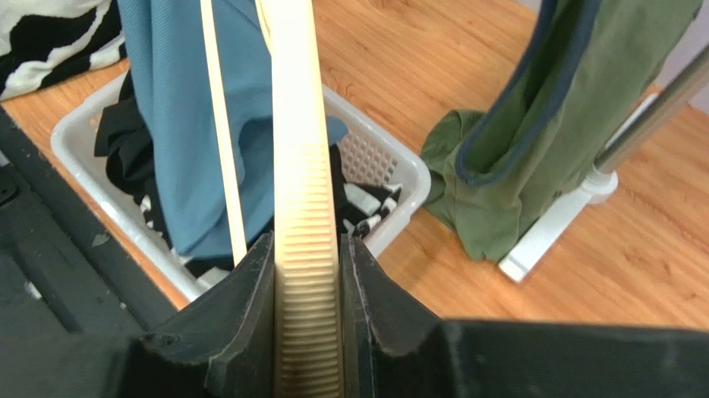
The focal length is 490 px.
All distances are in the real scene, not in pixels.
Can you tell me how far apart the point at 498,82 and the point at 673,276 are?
0.33 meters

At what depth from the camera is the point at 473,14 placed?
79.5 centimetres

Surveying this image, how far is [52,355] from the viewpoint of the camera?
3.2 centimetres

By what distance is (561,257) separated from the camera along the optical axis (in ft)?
2.00

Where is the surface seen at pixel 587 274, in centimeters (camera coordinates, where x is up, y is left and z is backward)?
(-8.7, -27.0, -60.2)

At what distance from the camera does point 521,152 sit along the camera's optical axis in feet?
1.49

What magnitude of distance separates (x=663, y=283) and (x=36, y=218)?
74.7 centimetres

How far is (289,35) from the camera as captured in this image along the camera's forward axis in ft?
0.46

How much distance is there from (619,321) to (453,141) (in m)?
0.28

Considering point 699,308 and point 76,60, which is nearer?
point 699,308

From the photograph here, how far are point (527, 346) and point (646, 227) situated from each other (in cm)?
69.8

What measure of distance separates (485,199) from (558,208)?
12.1cm

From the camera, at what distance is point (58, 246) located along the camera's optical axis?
542 mm

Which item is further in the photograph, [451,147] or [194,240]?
[451,147]

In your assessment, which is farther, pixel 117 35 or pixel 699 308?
pixel 117 35

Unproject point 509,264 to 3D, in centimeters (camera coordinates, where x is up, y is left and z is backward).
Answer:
(-7.4, -17.3, -57.2)

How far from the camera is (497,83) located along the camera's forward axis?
730mm

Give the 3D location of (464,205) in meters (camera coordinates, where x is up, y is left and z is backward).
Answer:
(-0.006, -0.124, -0.573)

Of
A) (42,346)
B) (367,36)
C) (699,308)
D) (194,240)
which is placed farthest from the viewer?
(367,36)

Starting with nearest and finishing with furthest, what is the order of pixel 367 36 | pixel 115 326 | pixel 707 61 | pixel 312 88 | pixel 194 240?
1. pixel 312 88
2. pixel 194 240
3. pixel 707 61
4. pixel 115 326
5. pixel 367 36

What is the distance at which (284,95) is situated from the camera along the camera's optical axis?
0.13 m

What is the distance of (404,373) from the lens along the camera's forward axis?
5.0cm

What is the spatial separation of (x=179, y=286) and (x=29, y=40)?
0.44m
